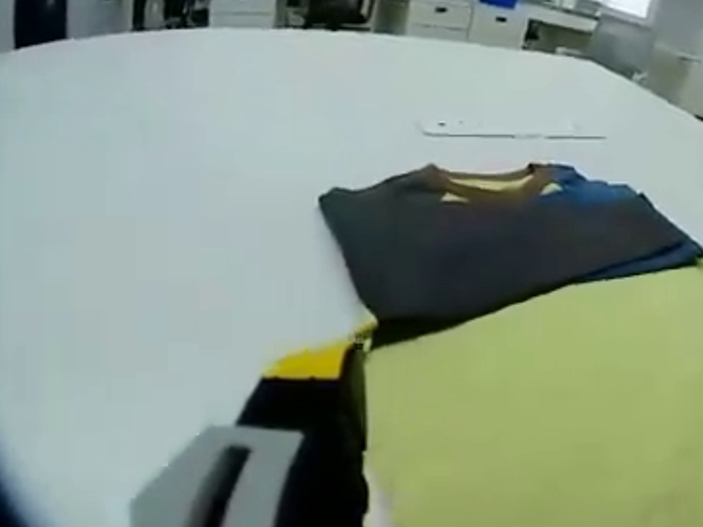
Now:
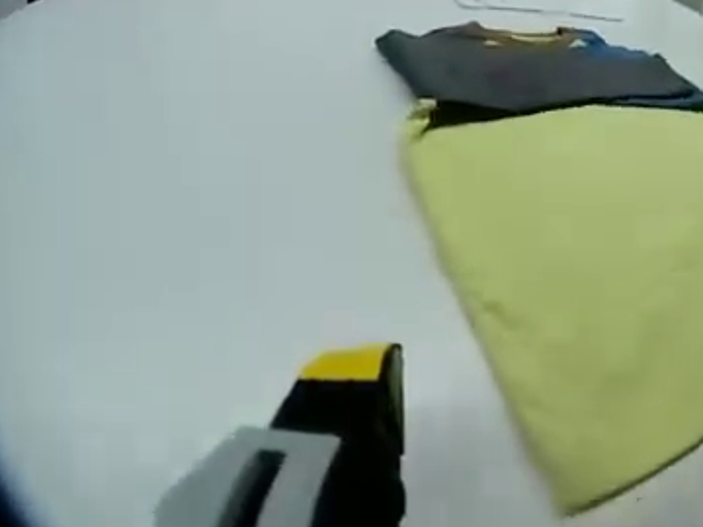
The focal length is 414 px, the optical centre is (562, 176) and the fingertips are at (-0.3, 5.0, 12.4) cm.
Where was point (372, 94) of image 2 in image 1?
[310, 273]
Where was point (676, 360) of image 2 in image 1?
out of view
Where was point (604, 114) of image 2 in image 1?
[577, 295]
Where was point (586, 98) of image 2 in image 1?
[557, 281]
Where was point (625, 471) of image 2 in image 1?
out of view
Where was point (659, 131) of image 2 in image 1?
[641, 310]
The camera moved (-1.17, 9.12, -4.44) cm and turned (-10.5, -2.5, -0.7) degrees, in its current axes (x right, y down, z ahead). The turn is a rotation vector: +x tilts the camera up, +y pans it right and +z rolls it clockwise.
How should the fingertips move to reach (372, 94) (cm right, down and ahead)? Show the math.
In image 1: (310, 273)
Lens distortion: too large to triangulate
Depth by eye ≈ 29.2 cm
Right of the camera ≈ -14.7 cm
Down from the camera ≈ -6.3 cm
From the fingertips = (right, down, depth) − fingertips = (-14.7, -6.3, 29.2) − (-0.3, 5.0, 12.4) = (-14.4, -11.3, 16.8) cm
Between the fingers? no
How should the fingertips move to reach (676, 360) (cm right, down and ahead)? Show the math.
In image 1: out of view, so can't triangulate
Depth by eye ≈ 17.9 cm
Right of the camera ≈ 5.5 cm
Down from the camera ≈ 8.8 cm
From the fingertips = (right, down, depth) − fingertips = (5.5, 8.8, 17.9) − (-0.3, 5.0, 12.4) = (5.8, 3.8, 5.5) cm
Between the fingers? no
